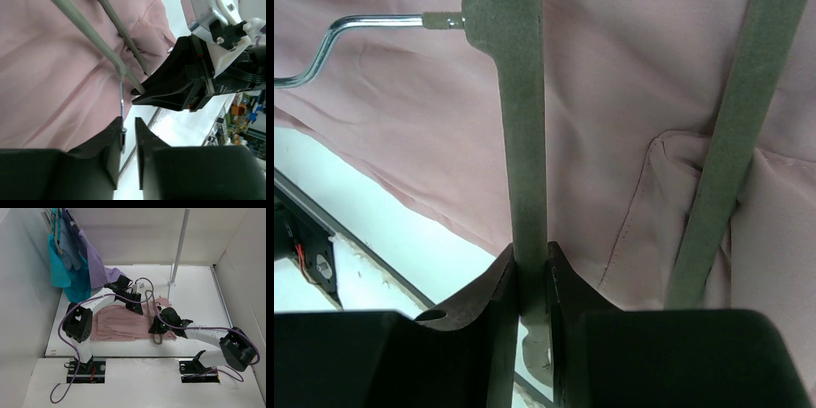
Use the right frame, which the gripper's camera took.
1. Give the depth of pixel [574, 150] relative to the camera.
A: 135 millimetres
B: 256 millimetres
A
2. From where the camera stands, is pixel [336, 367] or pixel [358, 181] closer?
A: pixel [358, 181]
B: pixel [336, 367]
B
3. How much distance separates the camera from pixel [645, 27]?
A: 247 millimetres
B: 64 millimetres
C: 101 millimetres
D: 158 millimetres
C
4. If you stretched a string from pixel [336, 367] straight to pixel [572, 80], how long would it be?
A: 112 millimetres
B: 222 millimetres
A
